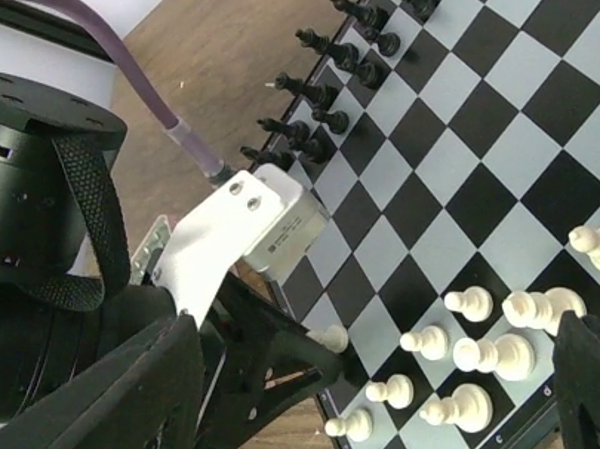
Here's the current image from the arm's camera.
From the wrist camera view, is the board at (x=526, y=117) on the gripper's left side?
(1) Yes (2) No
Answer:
2
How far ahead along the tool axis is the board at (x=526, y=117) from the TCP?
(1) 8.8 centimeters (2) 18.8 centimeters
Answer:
2
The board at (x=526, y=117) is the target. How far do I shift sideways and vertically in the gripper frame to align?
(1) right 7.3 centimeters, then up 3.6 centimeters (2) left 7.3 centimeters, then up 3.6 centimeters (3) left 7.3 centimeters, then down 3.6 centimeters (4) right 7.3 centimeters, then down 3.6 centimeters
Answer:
4
